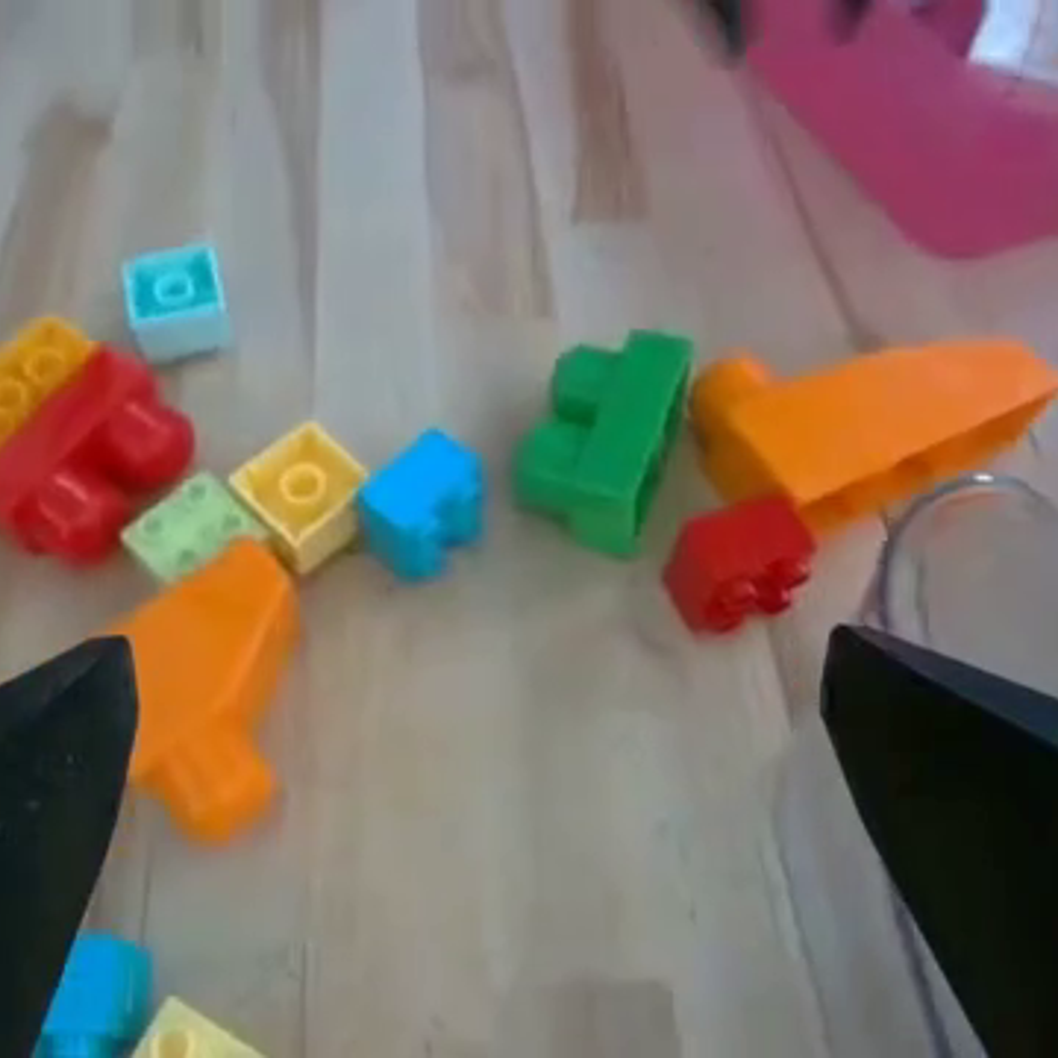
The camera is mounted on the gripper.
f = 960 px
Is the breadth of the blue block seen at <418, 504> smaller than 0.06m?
Yes
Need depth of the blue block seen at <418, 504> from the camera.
Approximately 10.5in.
